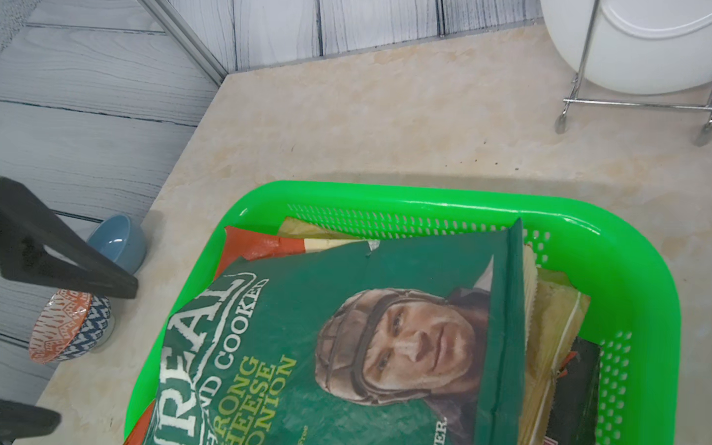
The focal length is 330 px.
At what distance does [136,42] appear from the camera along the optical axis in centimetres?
67.0

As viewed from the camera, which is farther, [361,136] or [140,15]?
[140,15]

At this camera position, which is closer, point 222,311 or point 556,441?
point 556,441

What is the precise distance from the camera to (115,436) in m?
0.411

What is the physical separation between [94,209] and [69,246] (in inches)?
19.24

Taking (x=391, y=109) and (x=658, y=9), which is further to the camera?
(x=391, y=109)

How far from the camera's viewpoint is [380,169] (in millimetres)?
424

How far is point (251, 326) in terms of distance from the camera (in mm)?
246

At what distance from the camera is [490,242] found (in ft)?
0.651

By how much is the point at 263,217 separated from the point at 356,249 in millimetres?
151

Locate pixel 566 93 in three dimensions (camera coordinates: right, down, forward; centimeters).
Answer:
(22.7, -12.7, 35.1)

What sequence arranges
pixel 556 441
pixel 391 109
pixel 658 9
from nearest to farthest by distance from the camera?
1. pixel 556 441
2. pixel 658 9
3. pixel 391 109

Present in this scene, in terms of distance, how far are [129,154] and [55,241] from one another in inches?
20.25

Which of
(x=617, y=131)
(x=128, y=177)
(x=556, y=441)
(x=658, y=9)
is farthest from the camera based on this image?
(x=128, y=177)

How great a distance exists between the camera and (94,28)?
62.9 centimetres

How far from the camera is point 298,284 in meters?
0.253

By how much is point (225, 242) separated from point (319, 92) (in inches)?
12.40

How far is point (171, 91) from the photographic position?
2.336ft

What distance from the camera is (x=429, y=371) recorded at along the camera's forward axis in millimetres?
174

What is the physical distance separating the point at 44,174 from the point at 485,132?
26.08 inches

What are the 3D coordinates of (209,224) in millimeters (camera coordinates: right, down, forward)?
(-219, 8, 533)

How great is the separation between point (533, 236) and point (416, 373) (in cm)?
12.0

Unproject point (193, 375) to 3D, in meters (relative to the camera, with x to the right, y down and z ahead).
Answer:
(-0.116, 0.103, 0.239)
